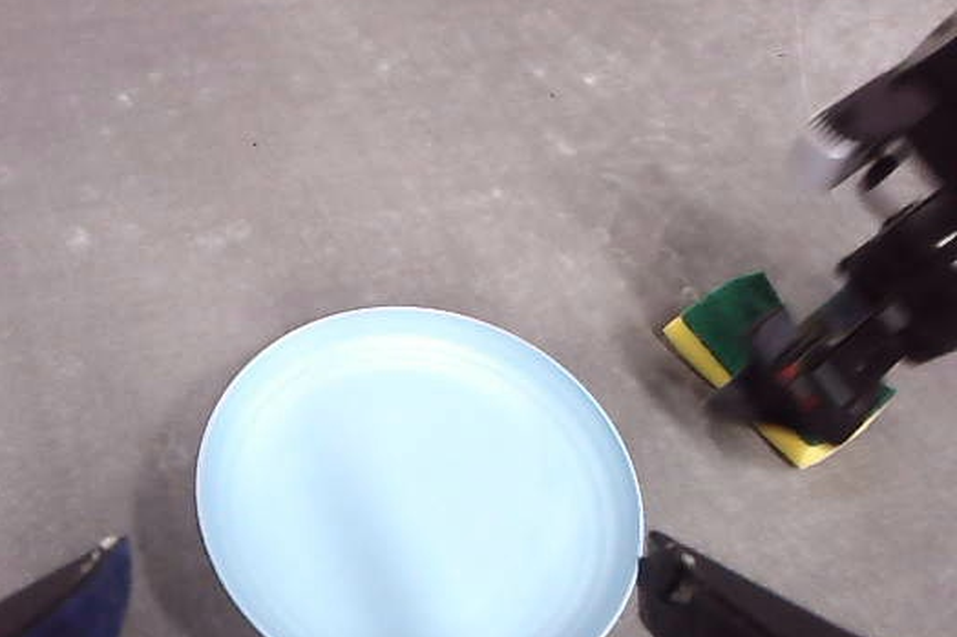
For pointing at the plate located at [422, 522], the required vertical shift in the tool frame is down.
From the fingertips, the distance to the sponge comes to 362mm.
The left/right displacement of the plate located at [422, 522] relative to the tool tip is 17mm to the right.
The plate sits 381mm from the camera.
